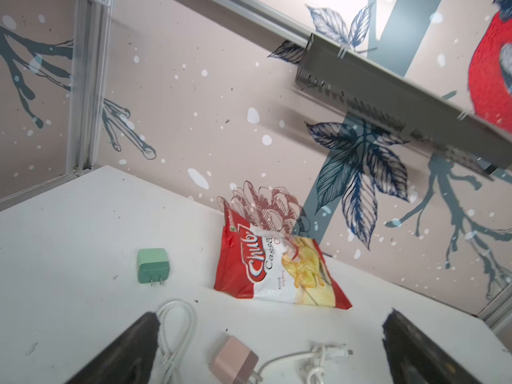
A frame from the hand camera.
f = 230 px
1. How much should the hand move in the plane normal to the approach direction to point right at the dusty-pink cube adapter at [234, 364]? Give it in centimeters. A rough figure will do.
4 centimeters left, 21 centimeters down
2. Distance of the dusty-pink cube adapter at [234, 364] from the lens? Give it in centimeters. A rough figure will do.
about 28 centimeters
